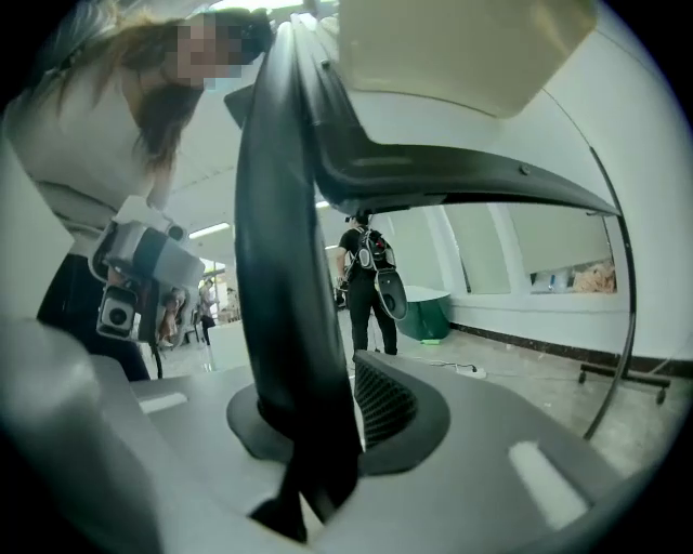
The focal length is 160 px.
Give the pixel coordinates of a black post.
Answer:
(287, 239)

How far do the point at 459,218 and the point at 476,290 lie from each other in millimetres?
819

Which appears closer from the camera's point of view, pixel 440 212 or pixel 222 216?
pixel 440 212

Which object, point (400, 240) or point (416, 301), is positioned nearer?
point (416, 301)

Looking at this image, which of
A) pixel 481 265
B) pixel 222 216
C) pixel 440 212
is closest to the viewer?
pixel 481 265

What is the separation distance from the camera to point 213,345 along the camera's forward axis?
1.531m

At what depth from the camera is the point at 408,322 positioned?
1857 millimetres

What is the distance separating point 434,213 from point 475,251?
657 millimetres

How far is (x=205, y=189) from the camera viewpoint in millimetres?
1915

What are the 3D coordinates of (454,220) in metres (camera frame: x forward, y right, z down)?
(1.629, 1.247, -0.615)

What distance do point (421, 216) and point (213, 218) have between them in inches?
150.64

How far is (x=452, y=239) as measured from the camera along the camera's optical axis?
1693 mm

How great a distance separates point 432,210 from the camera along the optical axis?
5.814 feet

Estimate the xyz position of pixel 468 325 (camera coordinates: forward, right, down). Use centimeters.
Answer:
(145.3, 129.9, 54.7)

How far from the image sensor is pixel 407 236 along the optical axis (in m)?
2.801

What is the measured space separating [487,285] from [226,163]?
342.0 cm

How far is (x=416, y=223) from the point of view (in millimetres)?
2440

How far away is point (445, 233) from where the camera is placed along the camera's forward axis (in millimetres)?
1714
